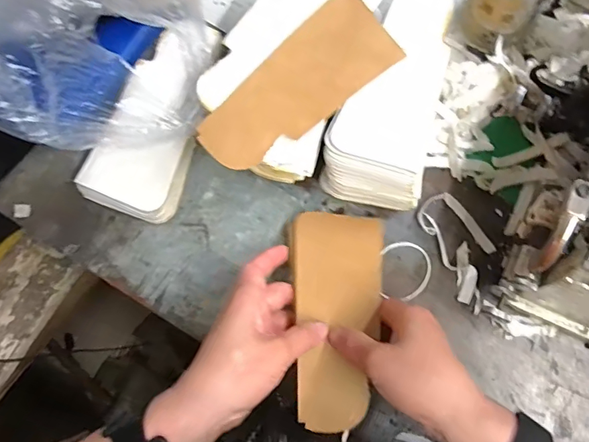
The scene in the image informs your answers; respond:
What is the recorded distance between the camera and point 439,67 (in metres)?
0.376

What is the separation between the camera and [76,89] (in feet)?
1.100

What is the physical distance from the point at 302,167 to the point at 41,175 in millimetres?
246

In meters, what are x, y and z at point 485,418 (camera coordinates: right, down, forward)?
(0.109, 0.112, 0.243)

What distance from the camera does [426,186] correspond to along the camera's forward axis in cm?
40.2

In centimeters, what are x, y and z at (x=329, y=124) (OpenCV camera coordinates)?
(2.9, -7.7, 36.5)

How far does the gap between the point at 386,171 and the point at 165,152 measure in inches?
7.69

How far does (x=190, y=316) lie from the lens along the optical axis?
1.337 feet

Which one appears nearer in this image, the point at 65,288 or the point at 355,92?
the point at 355,92

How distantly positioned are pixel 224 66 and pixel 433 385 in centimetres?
28.5

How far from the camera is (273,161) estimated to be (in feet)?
1.176

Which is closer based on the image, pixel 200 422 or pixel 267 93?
pixel 200 422

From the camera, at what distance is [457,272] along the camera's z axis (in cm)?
38.8

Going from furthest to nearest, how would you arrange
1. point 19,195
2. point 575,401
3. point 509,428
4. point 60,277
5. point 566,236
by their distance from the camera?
1. point 60,277
2. point 19,195
3. point 575,401
4. point 566,236
5. point 509,428

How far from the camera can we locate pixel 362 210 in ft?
1.358

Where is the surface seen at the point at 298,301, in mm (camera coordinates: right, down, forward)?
(4, 63, 356)

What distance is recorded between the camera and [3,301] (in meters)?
0.493

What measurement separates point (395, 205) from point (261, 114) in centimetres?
13.1

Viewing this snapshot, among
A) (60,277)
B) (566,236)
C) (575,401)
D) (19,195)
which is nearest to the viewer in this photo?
(566,236)

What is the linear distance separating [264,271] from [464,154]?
0.216 m

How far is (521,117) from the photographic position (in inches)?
16.16

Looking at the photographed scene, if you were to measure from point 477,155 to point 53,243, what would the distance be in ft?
1.289

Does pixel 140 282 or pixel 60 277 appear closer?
pixel 140 282
